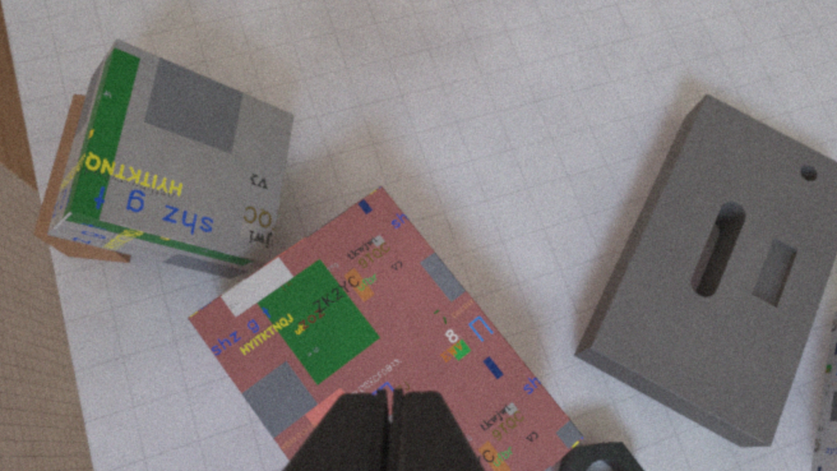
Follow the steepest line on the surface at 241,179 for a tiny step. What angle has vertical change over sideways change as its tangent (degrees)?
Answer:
35
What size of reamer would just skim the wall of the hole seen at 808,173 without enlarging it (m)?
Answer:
0.01
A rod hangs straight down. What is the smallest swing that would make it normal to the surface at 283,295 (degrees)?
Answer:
0
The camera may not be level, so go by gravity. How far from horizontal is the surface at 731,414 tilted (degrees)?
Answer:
1
